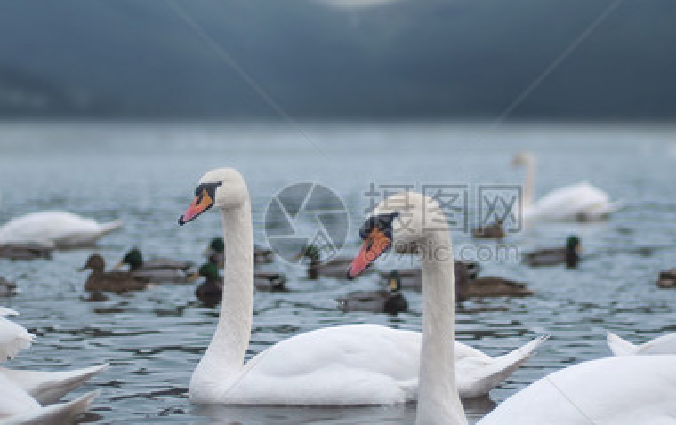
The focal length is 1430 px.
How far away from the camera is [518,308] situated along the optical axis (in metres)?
15.1

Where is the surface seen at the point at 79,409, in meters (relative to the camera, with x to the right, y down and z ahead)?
(-1.34, 1.02, 7.44)

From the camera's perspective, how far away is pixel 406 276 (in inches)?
682

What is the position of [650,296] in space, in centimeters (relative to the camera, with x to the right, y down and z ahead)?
(348, 93, 1580)

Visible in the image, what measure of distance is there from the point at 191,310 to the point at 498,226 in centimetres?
1088

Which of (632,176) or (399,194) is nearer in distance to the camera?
(399,194)

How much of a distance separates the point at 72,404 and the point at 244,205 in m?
3.43

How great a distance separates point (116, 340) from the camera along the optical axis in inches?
512

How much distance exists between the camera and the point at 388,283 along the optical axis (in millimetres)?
16233

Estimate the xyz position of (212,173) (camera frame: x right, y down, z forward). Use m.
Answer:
(-0.92, -0.29, 10.51)

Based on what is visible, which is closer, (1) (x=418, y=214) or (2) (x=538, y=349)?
(1) (x=418, y=214)

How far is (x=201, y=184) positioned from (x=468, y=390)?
239 centimetres

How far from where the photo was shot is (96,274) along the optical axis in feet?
54.7

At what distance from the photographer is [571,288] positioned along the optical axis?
661 inches

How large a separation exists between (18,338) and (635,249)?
1439cm

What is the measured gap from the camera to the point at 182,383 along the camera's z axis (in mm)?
10911

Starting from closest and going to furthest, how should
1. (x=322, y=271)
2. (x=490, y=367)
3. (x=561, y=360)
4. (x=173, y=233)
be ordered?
(x=490, y=367) < (x=561, y=360) < (x=322, y=271) < (x=173, y=233)

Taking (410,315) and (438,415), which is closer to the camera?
(438,415)

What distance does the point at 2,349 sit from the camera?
9139 millimetres

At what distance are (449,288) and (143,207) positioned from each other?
25.8m

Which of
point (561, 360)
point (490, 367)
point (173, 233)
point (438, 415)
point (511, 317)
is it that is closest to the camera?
point (438, 415)

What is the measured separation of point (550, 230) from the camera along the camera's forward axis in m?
26.7

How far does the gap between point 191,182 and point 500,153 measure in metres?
34.2
